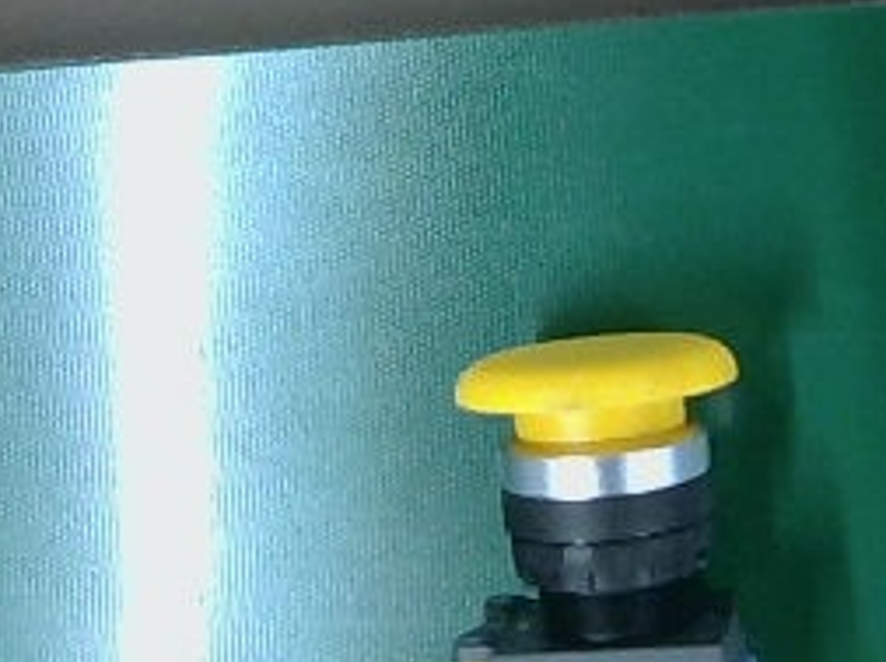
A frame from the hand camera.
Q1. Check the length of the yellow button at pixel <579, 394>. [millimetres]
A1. Around 36 mm

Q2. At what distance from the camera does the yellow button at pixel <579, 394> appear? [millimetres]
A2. Around 218 mm

